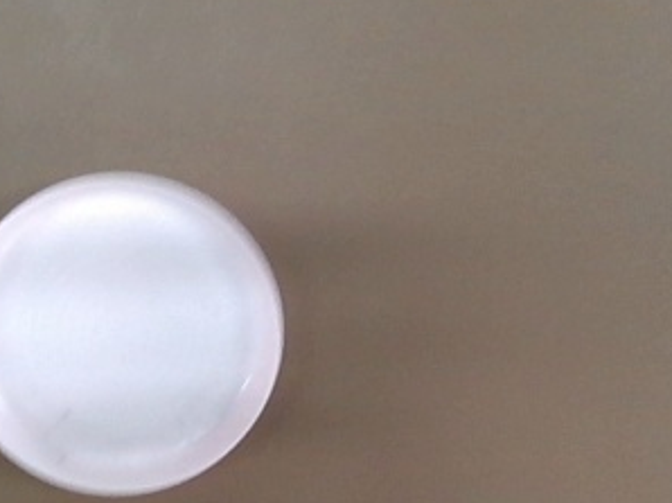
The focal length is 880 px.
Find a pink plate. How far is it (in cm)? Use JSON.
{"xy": [118, 332], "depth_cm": 50.6}
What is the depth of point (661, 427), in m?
0.578
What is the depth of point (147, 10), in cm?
46.4
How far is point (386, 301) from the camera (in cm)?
52.8
